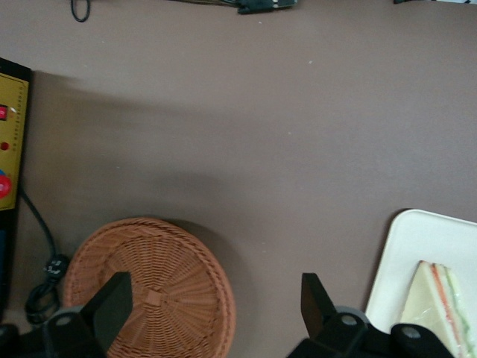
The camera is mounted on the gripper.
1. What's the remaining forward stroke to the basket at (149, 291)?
Something like 31.0 centimetres.
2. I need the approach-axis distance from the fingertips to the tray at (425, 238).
Still 26.1 centimetres.
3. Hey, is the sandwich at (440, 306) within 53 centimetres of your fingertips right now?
yes
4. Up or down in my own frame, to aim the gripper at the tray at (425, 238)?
The gripper should go down.
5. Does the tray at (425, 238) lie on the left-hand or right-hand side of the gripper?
Pretty sure it's right.
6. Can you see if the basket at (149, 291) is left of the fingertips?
yes
